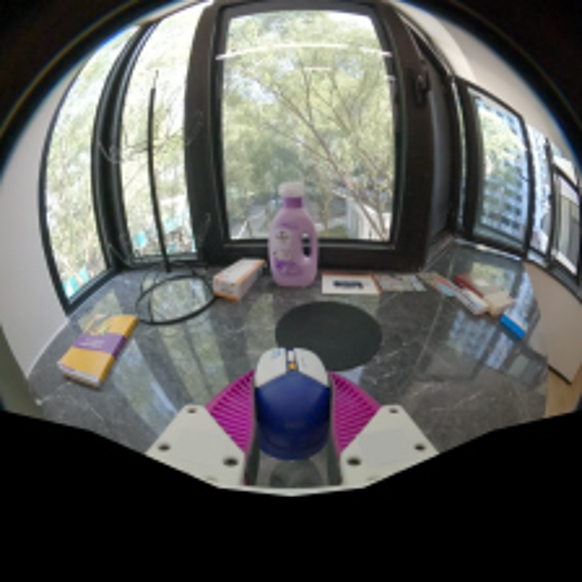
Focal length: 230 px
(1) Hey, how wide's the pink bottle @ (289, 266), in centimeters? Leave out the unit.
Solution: 11.2
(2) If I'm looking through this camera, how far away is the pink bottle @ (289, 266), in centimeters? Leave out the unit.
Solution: 58.9
